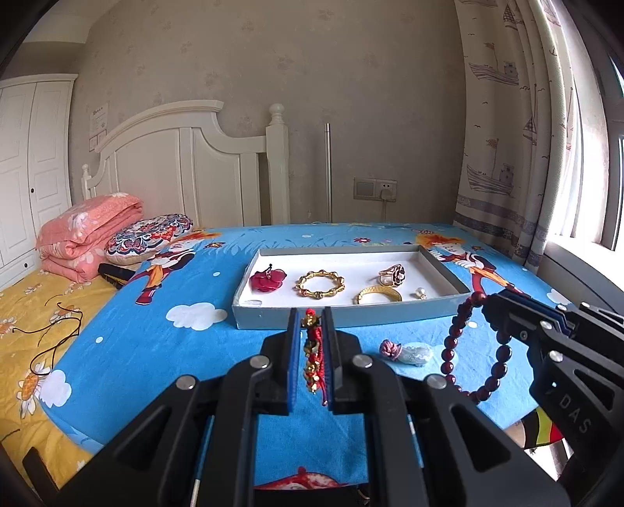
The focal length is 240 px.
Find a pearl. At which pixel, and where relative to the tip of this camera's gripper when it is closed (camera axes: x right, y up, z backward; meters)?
[421,293], offset (0.152, -0.015, -0.175)

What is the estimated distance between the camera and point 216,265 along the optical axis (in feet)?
1.40

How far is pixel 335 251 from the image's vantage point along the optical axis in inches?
16.24

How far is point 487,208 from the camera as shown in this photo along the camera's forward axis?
1.861 ft

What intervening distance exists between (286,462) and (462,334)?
234 millimetres

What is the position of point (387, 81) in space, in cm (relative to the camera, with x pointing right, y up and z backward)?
(30.8, 71.3, -75.1)

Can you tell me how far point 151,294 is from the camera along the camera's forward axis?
0.33m

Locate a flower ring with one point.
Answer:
(394, 273)

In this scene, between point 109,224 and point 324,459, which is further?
point 109,224

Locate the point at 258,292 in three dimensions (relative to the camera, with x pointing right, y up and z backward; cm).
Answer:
(-7.4, -5.0, -33.4)

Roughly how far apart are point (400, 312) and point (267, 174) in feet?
2.78

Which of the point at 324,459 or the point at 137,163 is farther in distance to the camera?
the point at 137,163

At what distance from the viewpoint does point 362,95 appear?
2.607ft

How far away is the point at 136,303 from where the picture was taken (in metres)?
0.30

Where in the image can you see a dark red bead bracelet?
(476, 347)

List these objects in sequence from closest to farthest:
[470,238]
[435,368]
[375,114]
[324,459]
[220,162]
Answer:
[324,459] < [435,368] < [470,238] < [375,114] < [220,162]

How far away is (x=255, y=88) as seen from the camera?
32.97 inches

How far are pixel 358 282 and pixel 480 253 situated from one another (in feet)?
1.12

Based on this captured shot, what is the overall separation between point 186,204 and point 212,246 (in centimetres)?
68.4

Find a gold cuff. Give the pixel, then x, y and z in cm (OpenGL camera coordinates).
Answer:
[378,295], at (9.2, -5.4, -32.0)

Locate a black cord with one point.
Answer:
[77, 329]

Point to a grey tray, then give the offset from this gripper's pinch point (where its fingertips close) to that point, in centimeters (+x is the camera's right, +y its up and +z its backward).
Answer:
(343, 314), offset (3.6, -2.8, -12.6)

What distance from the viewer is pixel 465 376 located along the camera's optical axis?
17.9cm
